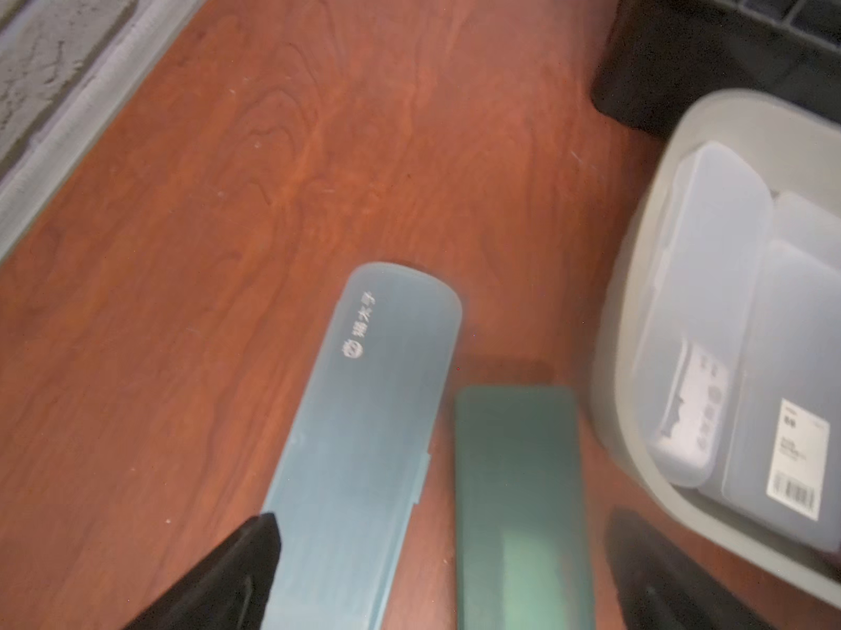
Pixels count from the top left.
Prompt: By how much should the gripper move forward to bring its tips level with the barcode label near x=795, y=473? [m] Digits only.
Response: 0.083

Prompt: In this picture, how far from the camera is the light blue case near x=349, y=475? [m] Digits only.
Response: 0.191

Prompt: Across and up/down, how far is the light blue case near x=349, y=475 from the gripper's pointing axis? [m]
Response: 0.052 to the left and 0.066 down

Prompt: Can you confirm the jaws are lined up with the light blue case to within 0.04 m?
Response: No.

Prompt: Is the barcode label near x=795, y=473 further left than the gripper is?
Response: No.

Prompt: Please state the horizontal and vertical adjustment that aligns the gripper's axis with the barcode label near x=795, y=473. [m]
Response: 0.203 to the right and 0.077 down

